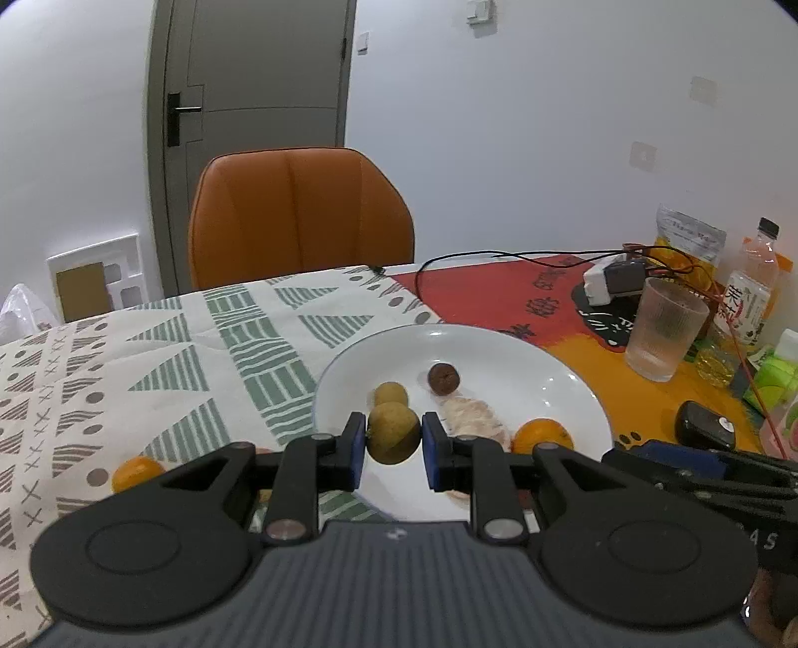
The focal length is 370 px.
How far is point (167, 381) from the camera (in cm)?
27.3
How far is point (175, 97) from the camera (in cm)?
105.4
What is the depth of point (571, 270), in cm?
63.0
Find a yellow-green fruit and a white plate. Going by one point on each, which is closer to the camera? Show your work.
Yellow-green fruit: pixel (394, 428), depth ≈ 13.5 cm
White plate: pixel (524, 383), depth ≈ 29.1 cm
Comparison: 13.5 < 29.1
Closer: yellow-green fruit
